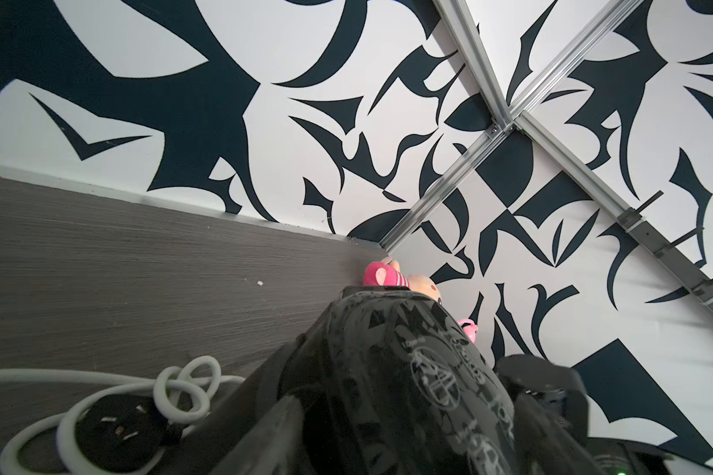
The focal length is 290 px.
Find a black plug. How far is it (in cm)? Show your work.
Pixel: (122, 430)
Edges: (95, 403), (150, 459)
Apparent size = √((150 - 95)² + (459 - 403)²) = 78 px
True size ≈ 5.2 cm
Distance from the camera = focal length · true size / apparent size = 290 · 5.2 / 78 = 19.3 cm
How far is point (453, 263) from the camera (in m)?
0.754
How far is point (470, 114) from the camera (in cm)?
63.5
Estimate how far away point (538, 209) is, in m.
0.663
